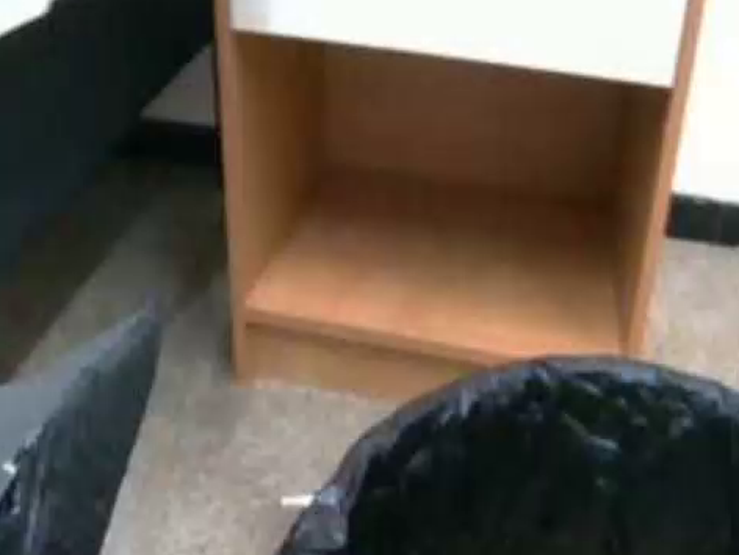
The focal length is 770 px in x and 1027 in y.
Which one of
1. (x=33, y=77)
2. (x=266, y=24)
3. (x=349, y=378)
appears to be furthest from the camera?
(x=349, y=378)

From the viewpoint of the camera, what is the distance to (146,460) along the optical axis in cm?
70.9

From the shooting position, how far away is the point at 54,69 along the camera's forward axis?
593 mm

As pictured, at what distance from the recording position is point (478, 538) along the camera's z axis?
36.9 cm

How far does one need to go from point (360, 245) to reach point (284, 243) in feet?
0.279

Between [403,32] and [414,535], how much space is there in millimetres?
373

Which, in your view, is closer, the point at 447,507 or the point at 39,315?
the point at 447,507

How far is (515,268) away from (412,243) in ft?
0.387

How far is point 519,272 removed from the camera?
32.74 inches

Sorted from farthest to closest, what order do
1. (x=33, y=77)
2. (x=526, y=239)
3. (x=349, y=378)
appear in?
1. (x=526, y=239)
2. (x=349, y=378)
3. (x=33, y=77)

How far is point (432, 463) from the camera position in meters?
0.334

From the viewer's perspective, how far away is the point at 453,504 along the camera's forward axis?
0.351m

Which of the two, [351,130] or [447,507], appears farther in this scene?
[351,130]

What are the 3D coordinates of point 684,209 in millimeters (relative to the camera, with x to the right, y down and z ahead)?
(427, -68, 1023)

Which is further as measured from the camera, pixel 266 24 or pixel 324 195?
pixel 324 195

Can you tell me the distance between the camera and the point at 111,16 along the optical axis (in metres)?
0.669

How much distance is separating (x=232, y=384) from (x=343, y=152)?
12.68 inches

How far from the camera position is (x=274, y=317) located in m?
0.764

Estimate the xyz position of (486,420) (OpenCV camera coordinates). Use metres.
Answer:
(0.053, 0.049, 0.343)

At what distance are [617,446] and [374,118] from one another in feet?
2.211

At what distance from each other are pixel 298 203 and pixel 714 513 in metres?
0.618

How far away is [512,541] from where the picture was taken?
1.234 feet

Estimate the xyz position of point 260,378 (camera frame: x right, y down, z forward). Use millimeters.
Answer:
(-112, 79, 793)
